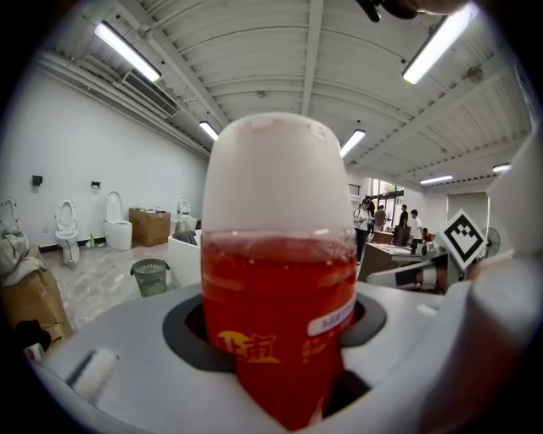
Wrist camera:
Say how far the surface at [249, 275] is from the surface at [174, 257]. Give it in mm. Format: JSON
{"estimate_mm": 1533}

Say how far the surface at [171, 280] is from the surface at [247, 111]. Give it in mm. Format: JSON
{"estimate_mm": 3077}

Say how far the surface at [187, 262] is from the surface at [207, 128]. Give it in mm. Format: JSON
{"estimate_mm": 2606}

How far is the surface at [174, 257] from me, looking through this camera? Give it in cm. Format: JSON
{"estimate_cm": 110.8}

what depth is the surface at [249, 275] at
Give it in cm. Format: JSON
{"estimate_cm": 4.6}

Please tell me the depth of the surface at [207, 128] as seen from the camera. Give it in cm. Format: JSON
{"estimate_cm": 219.5}

